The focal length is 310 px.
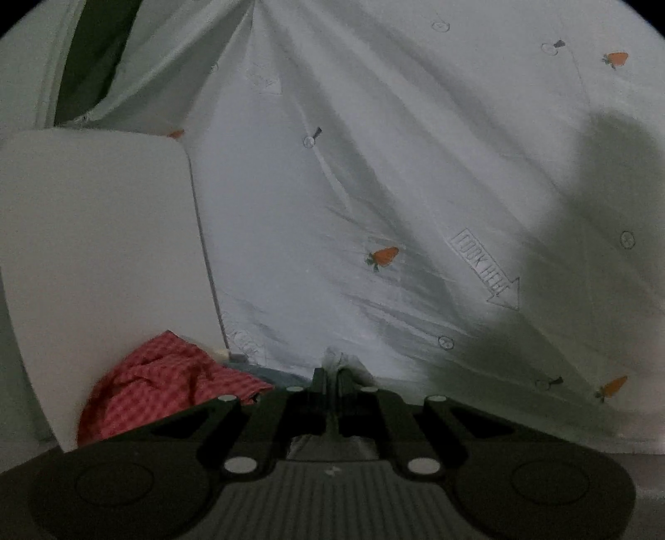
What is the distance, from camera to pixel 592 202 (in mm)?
279

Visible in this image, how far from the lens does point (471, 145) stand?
346mm

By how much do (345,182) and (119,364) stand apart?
1.394ft

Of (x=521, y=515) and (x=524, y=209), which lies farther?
(x=524, y=209)

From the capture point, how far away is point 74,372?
299 mm

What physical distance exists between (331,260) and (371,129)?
0.222 metres

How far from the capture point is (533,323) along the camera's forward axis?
1.186ft

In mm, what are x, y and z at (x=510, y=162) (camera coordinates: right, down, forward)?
(228, -183, 325)

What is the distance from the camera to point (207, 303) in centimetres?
54.7

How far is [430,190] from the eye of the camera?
39.4 centimetres

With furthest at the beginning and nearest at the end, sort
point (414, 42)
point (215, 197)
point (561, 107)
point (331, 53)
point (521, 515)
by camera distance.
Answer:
1. point (215, 197)
2. point (331, 53)
3. point (414, 42)
4. point (561, 107)
5. point (521, 515)

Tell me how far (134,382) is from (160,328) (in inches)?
5.67

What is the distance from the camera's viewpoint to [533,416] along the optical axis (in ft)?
1.302

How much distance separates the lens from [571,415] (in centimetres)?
35.5

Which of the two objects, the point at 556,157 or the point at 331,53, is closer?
the point at 556,157

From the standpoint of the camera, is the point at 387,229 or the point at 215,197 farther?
the point at 215,197

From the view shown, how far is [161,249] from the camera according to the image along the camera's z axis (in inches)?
17.90

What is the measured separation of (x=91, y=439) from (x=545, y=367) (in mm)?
618

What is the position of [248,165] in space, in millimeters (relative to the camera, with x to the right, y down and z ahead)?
(-157, -254, 518)

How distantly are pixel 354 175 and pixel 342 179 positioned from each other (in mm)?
23

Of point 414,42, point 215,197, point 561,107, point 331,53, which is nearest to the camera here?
point 561,107

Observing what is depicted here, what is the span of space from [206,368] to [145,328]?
0.468 feet

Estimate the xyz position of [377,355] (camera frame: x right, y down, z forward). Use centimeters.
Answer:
(7.3, 9.0, 52.1)
